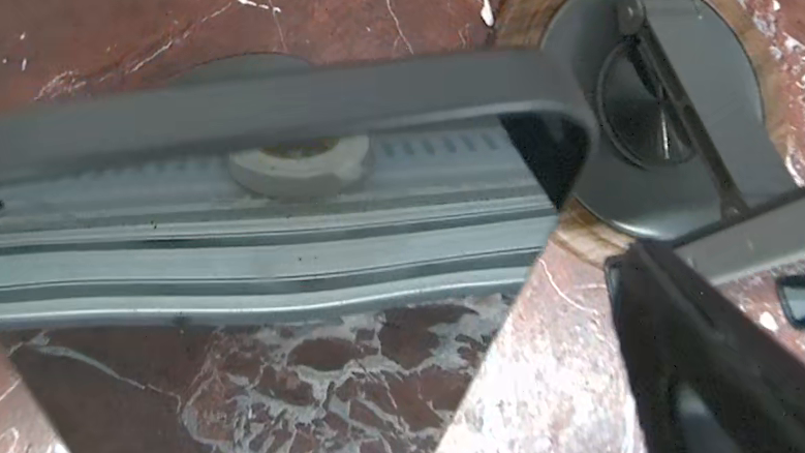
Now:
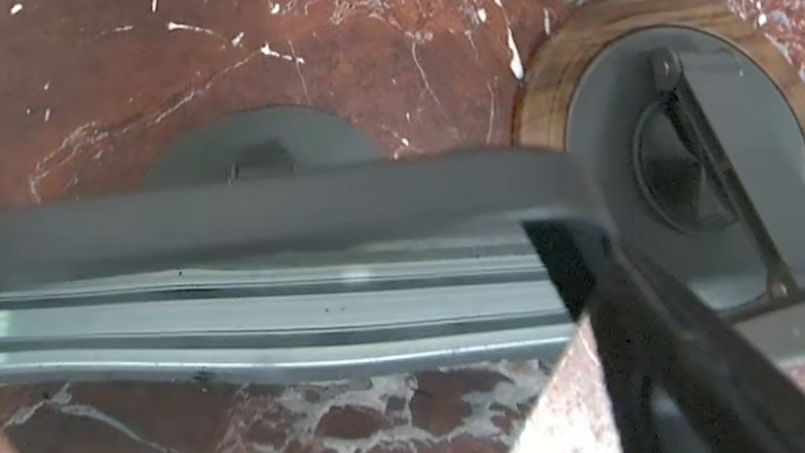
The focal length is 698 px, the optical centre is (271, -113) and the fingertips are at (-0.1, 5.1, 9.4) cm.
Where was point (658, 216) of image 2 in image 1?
[620, 154]
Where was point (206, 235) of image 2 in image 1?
[196, 130]
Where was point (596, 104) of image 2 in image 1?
[563, 48]
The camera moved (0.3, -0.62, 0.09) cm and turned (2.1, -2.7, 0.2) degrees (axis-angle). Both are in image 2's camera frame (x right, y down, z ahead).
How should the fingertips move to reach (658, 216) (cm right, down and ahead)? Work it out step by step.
Same point in image 1: (620, 154)
Lens distortion: small, but non-square pixels can throw off triangulation
Depth ≈ 19.6 cm
Right of the camera ≈ 10.9 cm
Down from the camera ≈ 8.7 cm
Offset = (right, down, depth) - fingertips = (10.9, 8.7, 19.6) - (-0.1, 5.1, 9.4) = (11.0, 3.6, 10.2) cm
Between the fingers? no
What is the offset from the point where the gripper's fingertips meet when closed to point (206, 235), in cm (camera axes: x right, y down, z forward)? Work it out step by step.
Same point in image 1: (196, 130)
Lens distortion: small, but non-square pixels can throw off triangulation
Depth ≈ 6.6 cm
Right of the camera ≈ -0.6 cm
Down from the camera ≈ 3.1 cm
Offset = (right, down, depth) - fingertips = (-0.6, 3.1, 6.6) - (-0.1, 5.1, 9.4) = (-0.5, -2.0, -2.8) cm
Between the fingers? no
